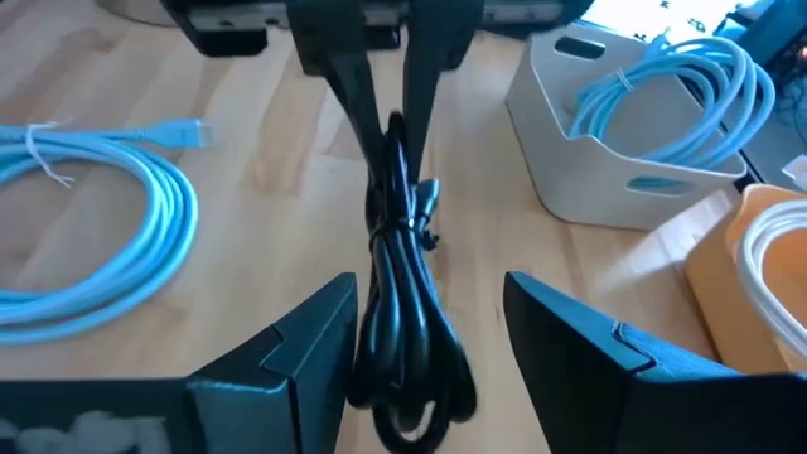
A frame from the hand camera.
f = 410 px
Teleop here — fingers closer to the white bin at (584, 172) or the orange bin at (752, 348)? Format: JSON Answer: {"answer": "white bin"}
